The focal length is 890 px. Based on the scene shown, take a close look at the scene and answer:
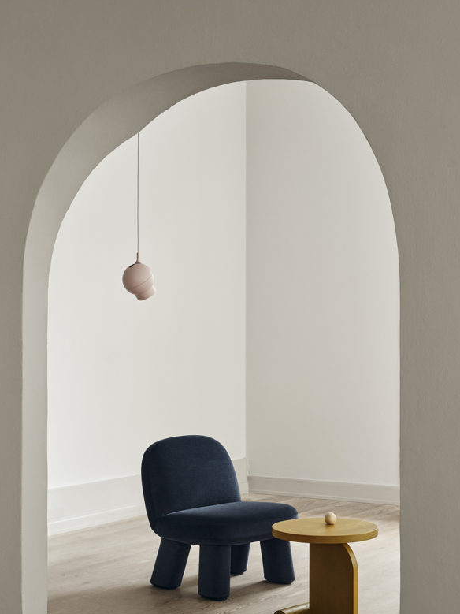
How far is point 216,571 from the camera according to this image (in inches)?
178

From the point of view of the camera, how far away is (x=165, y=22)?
3334mm

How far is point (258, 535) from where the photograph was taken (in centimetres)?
461

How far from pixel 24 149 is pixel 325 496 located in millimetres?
5567

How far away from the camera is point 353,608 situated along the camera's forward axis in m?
3.95

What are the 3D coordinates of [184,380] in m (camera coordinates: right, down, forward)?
(-0.41, 0.66, 7.91)

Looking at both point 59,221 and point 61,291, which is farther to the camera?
point 61,291

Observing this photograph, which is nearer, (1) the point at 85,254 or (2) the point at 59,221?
(2) the point at 59,221

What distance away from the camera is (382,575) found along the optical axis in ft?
16.8

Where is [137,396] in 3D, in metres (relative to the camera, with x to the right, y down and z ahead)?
(-0.77, 0.74, 7.34)

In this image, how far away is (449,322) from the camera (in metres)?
2.85

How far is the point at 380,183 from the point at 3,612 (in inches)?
225

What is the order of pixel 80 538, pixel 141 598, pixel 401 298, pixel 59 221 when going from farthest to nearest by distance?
pixel 80 538 > pixel 141 598 > pixel 59 221 > pixel 401 298

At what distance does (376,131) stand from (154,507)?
8.74ft

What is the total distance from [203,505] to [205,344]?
331cm

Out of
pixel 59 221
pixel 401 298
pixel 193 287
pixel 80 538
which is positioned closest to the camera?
pixel 401 298

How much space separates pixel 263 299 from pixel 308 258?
2.05 feet

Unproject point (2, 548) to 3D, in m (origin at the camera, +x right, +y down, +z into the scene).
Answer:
(-0.89, 0.95, 3.40)

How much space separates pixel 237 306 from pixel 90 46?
5.44 metres

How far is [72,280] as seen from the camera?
6.72 meters

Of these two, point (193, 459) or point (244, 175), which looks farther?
point (244, 175)

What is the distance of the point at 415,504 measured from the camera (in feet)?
9.44

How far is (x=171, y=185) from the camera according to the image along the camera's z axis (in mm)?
7874
